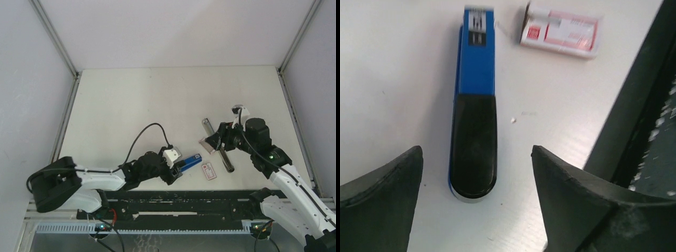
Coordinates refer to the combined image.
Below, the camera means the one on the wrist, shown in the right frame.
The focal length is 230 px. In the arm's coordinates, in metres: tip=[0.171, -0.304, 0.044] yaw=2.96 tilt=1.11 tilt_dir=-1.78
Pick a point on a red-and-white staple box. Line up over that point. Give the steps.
Red-and-white staple box: pixel (562, 31)
Going straight down, the gripper lands at: (477, 151)
Error right in the picture ≈ 0.075 m
Error up in the picture ≈ 0.107 m
Picture right, in the arm's axes = (cos(yaw), sin(yaw)) = (cos(2.96), sin(2.96)) = (-0.984, 0.181)
Picture up, in the arm's axes = (-sin(yaw), cos(yaw)) = (-0.181, -0.984)
Move = error right × picture right + error up × picture up = 0.075 × (-0.984, 0.181) + 0.107 × (-0.181, -0.984) = (-0.093, -0.092) m
Target = tip + move = (0.171, -0.304) + (-0.093, -0.092) = (0.078, -0.396) m
Distance to move = √((-0.093)² + (-0.092)²) = 0.131 m
Lined up already (within 0.02 m)? 0.131 ≥ 0.02, so no
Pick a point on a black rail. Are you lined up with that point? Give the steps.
Black rail: pixel (660, 101)
Going straight down, the gripper lands at: (477, 151)
Error right in the picture ≈ 0.169 m
Error up in the picture ≈ 0.050 m
Picture right, in the arm's axes = (cos(yaw), sin(yaw)) = (cos(2.96), sin(2.96)) = (-0.984, 0.181)
Picture up, in the arm's axes = (-sin(yaw), cos(yaw)) = (-0.181, -0.984)
Move = error right × picture right + error up × picture up = 0.169 × (-0.984, 0.181) + 0.050 × (-0.181, -0.984) = (-0.175, -0.019) m
Target = tip + move = (0.171, -0.304) + (-0.175, -0.019) = (-0.004, -0.323) m
Distance to move = √((-0.175)² + (-0.019)²) = 0.176 m
Lined up (within 0.02 m)? 0.176 ≥ 0.02, so no
